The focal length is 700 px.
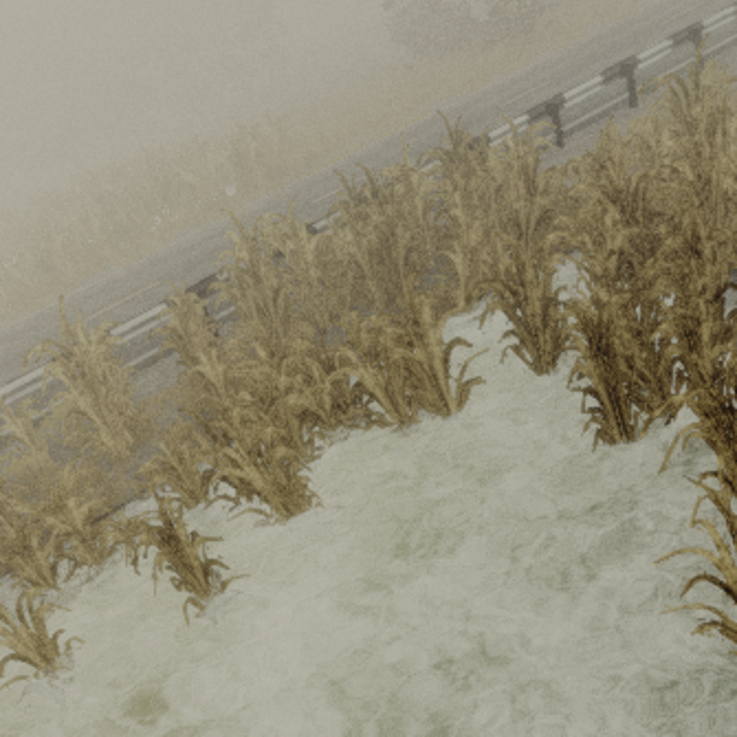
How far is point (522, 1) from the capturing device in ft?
92.6

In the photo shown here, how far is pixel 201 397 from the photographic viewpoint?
28.9 feet

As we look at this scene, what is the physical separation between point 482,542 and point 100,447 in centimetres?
510

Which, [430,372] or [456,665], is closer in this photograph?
[456,665]

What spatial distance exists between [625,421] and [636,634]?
2015 millimetres

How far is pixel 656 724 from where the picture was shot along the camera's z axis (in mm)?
4591

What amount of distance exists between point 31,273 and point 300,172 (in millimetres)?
9382

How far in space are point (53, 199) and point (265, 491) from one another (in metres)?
28.4

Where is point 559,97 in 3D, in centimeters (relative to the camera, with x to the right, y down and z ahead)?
(371, -526, 1488)

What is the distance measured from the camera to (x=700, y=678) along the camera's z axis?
4750mm

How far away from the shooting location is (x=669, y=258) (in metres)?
6.91

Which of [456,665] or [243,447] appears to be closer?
[456,665]

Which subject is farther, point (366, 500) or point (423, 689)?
point (366, 500)

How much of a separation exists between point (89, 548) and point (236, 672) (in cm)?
221

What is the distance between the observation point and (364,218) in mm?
11180

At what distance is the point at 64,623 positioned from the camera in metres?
7.60

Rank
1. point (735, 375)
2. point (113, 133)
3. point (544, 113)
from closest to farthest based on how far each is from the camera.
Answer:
point (735, 375) → point (544, 113) → point (113, 133)

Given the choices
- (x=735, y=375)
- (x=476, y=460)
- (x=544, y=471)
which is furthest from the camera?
(x=476, y=460)

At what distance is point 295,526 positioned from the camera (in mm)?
7203
